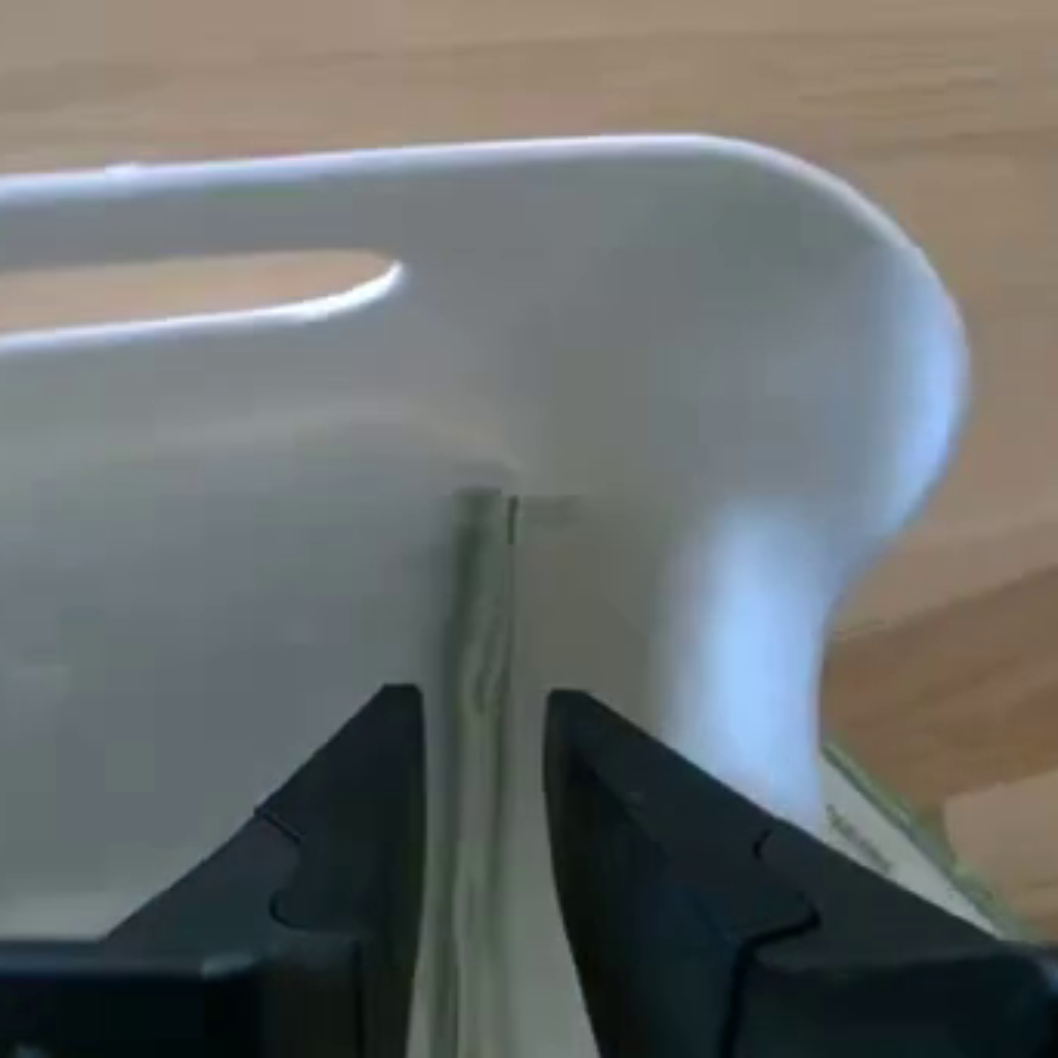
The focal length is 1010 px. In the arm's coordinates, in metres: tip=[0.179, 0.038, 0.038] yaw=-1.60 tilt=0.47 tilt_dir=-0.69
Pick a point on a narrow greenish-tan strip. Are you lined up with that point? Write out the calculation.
Narrow greenish-tan strip: at (487, 697)
Going straight down, the gripper lands at: (390, 699)
Error right in the picture ~ 0.013 m
Error up in the picture ~ 0.000 m
Picture right, in the arm's axes = (cos(yaw), sin(yaw)) = (cos(-1.60), sin(-1.60)) = (-0.029, -1.000)
Picture up, in the arm's axes = (-sin(yaw), cos(yaw)) = (1.000, -0.029)
Move = error right * picture right + error up * picture up = 0.013 * (-0.029, -1.000) + 0.000 * (1.000, -0.029) = (0.000, -0.013) m
Target = tip + move = (0.179, 0.038) + (0.000, -0.013) = (0.179, 0.025) m
Distance to move = sqrt(0.000**2 + (-0.013)**2) = 0.013 m
Lined up (within 0.02 m)? 0.013 < 0.02, so yes
